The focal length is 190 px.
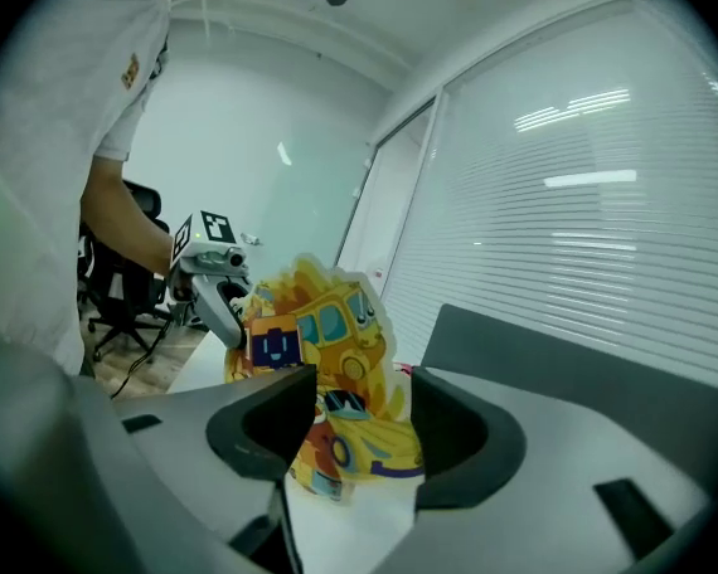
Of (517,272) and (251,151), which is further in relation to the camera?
(251,151)

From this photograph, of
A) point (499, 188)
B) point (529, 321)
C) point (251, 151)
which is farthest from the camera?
point (251, 151)

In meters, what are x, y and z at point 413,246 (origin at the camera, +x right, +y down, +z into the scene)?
(0.241, -0.178, 0.804)

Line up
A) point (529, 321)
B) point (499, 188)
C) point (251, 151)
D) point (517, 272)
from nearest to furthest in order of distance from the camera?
1. point (529, 321)
2. point (517, 272)
3. point (499, 188)
4. point (251, 151)

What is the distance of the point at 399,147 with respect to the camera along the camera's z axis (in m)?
1.51

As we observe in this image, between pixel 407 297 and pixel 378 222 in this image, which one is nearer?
pixel 407 297

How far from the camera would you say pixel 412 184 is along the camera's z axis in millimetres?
893

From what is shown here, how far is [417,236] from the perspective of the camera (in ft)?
2.62

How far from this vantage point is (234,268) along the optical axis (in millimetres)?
241

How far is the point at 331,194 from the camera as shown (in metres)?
1.68

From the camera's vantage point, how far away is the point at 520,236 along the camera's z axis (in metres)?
0.41

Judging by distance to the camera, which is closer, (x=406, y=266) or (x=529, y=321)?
(x=529, y=321)

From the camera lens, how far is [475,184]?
573 millimetres

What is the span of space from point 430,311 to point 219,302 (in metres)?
0.61

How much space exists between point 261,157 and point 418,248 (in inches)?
67.67

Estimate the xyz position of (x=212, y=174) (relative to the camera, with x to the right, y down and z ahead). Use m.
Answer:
(-1.385, -1.041, 1.343)

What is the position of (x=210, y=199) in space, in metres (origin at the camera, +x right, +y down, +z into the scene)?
(-1.365, -0.788, 1.378)

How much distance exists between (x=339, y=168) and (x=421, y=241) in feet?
4.56

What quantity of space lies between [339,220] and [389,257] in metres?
1.00

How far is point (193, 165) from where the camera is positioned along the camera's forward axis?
49.88 inches

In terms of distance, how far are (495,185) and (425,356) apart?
1.966 ft

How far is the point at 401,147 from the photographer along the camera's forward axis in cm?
150.2

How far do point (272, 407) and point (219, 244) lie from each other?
23.4 cm
